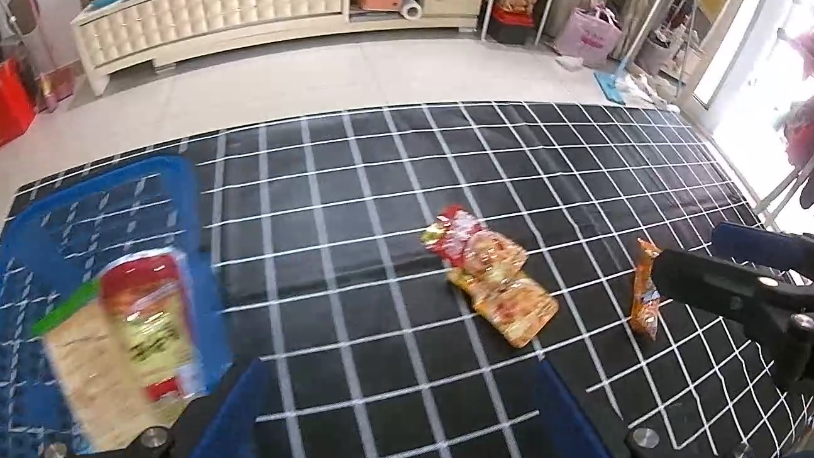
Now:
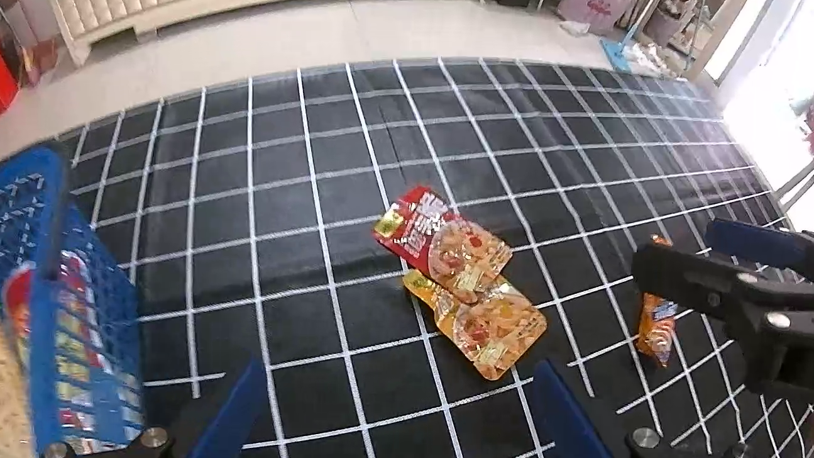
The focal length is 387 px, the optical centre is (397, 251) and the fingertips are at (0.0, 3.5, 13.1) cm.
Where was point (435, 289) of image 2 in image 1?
[472, 281]
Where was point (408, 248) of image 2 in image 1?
[448, 251]
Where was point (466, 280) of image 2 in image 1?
[495, 274]
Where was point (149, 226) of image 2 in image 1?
[221, 235]
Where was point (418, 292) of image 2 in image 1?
[460, 284]
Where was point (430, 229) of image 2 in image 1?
[465, 237]
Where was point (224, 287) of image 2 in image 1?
[298, 283]
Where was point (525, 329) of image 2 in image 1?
[542, 310]
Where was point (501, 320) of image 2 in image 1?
[523, 303]
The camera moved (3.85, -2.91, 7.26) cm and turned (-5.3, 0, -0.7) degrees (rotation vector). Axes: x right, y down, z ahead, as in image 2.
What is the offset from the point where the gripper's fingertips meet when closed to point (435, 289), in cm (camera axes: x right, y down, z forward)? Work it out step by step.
Same point in image 1: (472, 281)
Lens distortion: small
With the camera's turn undone = (472, 281) rotated by (5.3, 0, 0.7) degrees = (472, 246)
Shift in y = 246 - 289 = -43 px
Pixels from centre = 246 - 251 = -5 px
Depth = (focal length × move down - pixels from centre × move ahead) / shift = (387 × (-2.91) - (-5) × 7.26) / (-43) = (-1126.17 - (-36.3)) / (-43) = -1089.87 / (-43) = 25.3 cm
Right of the camera = (x - centre x) × depth / focal length = (435 - 397) × 25.3 / 387 = 2.5 cm
Down from the camera = (y - centre y) × depth / focal length = (289 - 251) × 25.3 / 387 = 2.5 cm
Offset = (right, down, depth) - fingertips = (2.5, 2.5, 25.3) - (0.0, 3.5, 13.1) = (2.5, -1.0, 12.2) cm
Between the fingers? no
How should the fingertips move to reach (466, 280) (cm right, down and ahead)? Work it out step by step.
Same point in image 1: (495, 274)
Lens distortion: small
With the camera's turn undone = (495, 274) rotated by (5.3, 0, 0.7) degrees = (495, 239)
Shift in y = 239 - 280 = -41 px
Pixels from centre = 239 - 251 = -12 px
Depth = (focal length × move down - pixels from centre × move ahead) / shift = (387 × (-2.91) - (-12) × 7.26) / (-41) = (-1126.17 - (-87.12)) / (-41) = -1039.05 / (-41) = 25.3 cm
Right of the camera = (x - centre x) × depth / focal length = (466 - 397) × 25.3 / 387 = 4.5 cm
Down from the camera = (y - centre y) × depth / focal length = (280 - 251) × 25.3 / 387 = 1.9 cm
Offset = (right, down, depth) - fingertips = (4.5, 1.9, 25.3) - (0.0, 3.5, 13.1) = (4.5, -1.6, 12.2) cm
Between the fingers? no
